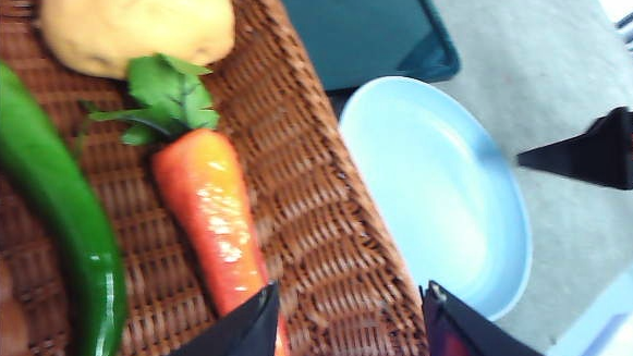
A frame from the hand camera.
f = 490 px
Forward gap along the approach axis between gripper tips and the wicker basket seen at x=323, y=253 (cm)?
About 13.4 centimetres
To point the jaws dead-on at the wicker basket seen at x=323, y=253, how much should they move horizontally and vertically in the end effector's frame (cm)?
1.7 centimetres left, 5.4 centimetres down
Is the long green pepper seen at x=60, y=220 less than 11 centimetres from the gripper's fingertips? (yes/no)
No
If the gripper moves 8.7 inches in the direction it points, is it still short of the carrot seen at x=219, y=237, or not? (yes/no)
No
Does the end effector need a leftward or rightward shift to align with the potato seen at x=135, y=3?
Left
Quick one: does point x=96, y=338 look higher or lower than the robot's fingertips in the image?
Lower
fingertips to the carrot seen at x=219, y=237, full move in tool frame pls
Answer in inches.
2.5 inches left, 1.1 inches down, 3.9 inches forward
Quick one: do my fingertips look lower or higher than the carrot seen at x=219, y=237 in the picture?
Lower
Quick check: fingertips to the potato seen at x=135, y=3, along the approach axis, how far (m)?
About 0.131 metres
